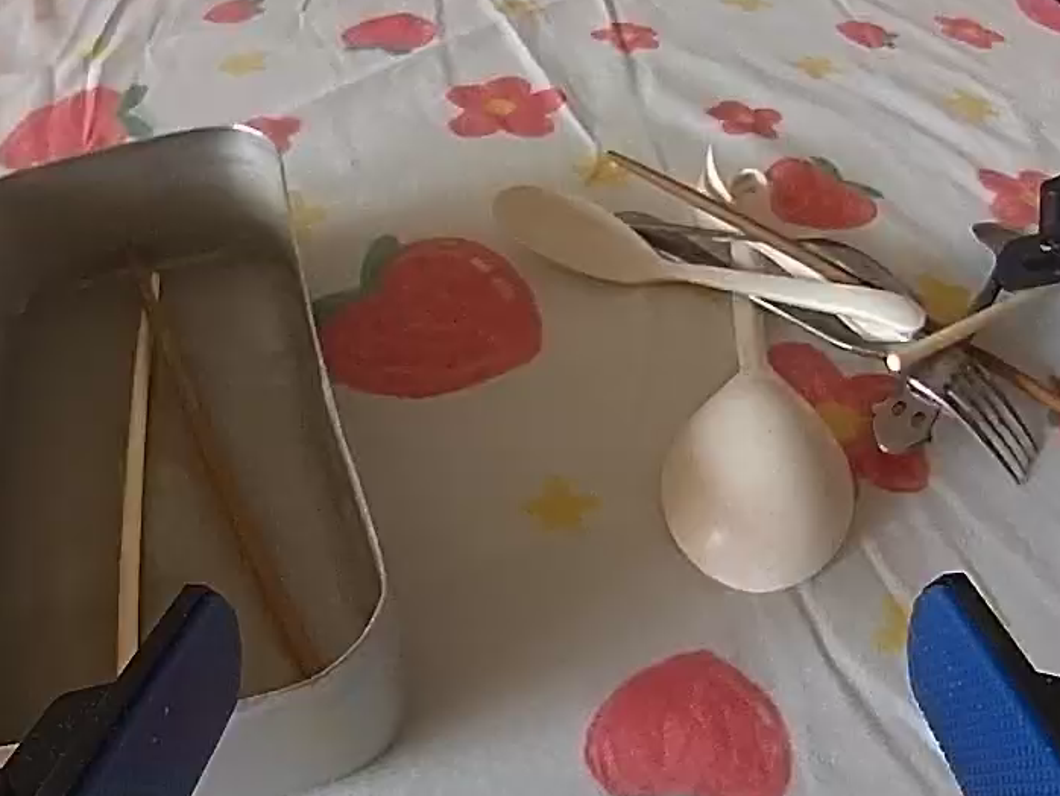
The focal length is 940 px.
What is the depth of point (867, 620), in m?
0.237
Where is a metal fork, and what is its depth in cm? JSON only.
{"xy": [971, 392], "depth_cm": 28.2}
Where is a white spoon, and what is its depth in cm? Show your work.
Location: (558, 228)
Endpoints: (494, 210), (915, 336)
Apparent size = sqrt((915 - 494)^2 + (336 - 210)^2) = 439 px
True size ≈ 15.3 cm
Depth = focal length * true size / apparent size = 940 * 15.3 / 439 = 32.8 cm
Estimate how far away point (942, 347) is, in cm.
29.6
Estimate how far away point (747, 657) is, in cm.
22.9
